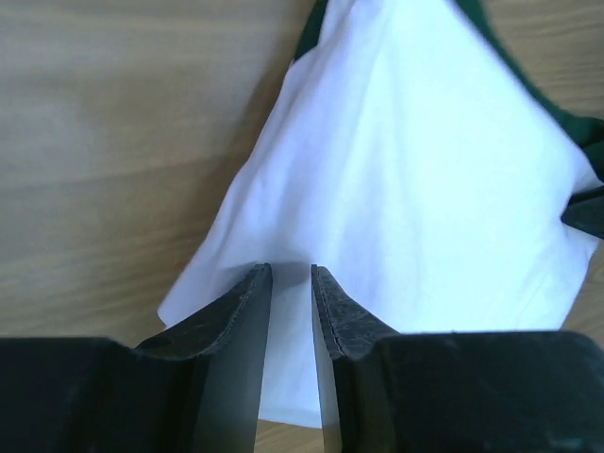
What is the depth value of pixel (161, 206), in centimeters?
15.7 cm.
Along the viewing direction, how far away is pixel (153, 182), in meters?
0.153 m.
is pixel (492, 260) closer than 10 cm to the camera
No.
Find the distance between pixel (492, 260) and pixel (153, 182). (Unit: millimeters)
190 mm.
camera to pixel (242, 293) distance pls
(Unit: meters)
0.109 m.
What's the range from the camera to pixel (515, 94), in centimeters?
20.4 cm.
